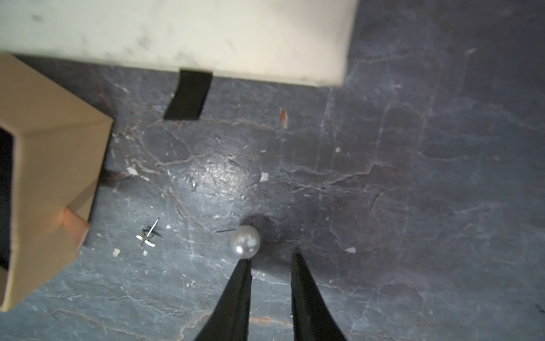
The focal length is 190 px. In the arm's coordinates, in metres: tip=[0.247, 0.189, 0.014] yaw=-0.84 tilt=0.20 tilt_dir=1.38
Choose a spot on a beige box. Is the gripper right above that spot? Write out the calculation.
Beige box: at (59, 130)
Spot straight below the gripper: (270, 265)
Error right in the picture ≈ -0.067 m
Error up in the picture ≈ 0.067 m
Picture right, in the arm's axes = (cos(yaw), sin(yaw)) = (cos(-0.84), sin(-0.84)) = (0.667, -0.745)
Picture up, in the arm's axes = (-sin(yaw), cos(yaw)) = (0.745, 0.667)
Move = error right × picture right + error up × picture up = -0.067 × (0.667, -0.745) + 0.067 × (0.745, 0.667) = (0.005, 0.095) m
Goal = tip + move = (0.247, 0.189) + (0.005, 0.095) = (0.252, 0.284) m
Distance to move = √(0.005² + 0.095²) = 0.095 m
Lined up (within 0.02 m)? 0.095 ≥ 0.02, so no
